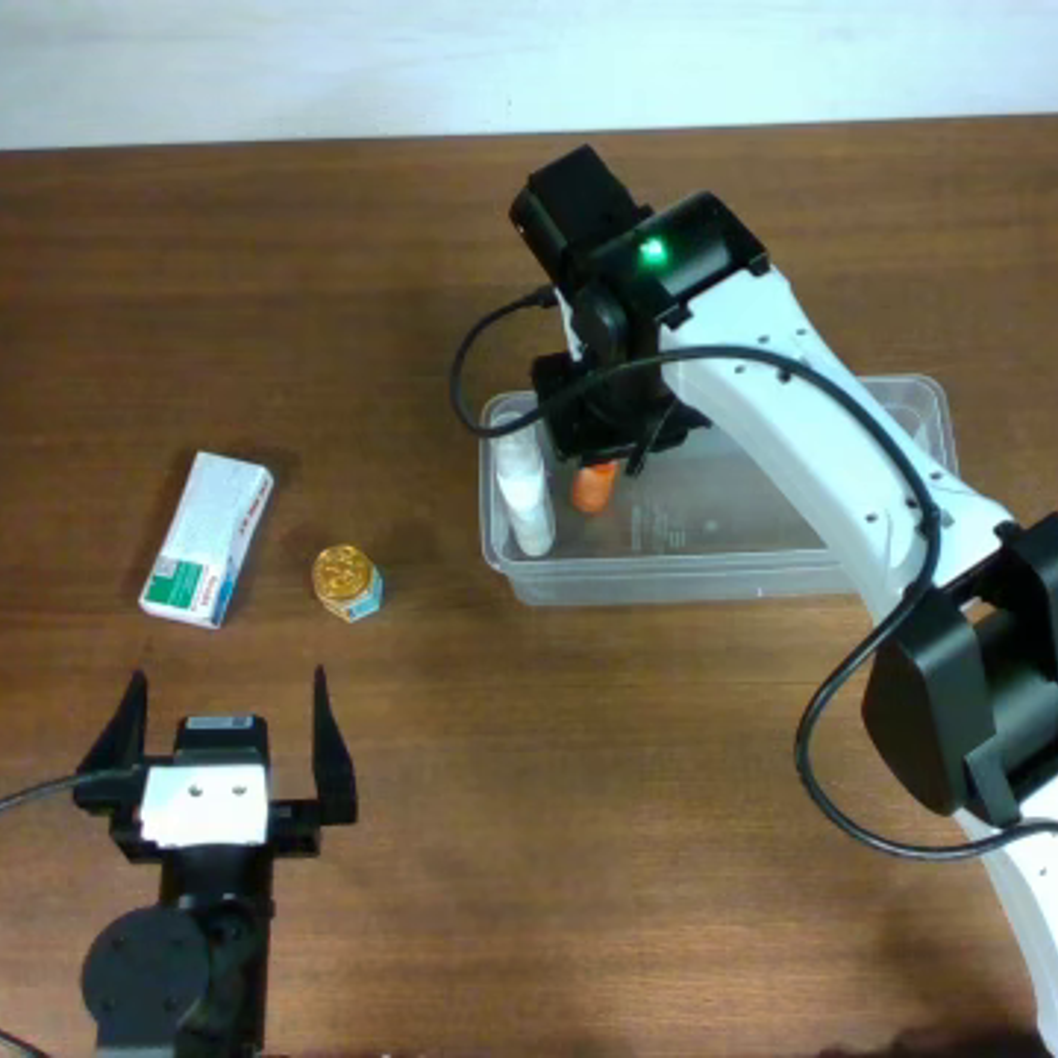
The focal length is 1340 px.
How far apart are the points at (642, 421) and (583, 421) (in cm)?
3.7
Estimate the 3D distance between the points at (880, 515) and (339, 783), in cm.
34.3
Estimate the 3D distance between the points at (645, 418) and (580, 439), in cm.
4.1
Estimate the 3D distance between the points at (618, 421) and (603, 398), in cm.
2.3
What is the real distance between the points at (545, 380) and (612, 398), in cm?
5.9
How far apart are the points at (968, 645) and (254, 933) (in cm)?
39.3
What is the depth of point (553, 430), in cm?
78.6
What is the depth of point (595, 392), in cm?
76.6
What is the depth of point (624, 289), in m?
0.62
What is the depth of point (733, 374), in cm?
59.7
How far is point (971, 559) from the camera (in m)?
0.54
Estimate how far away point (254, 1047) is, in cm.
67.4
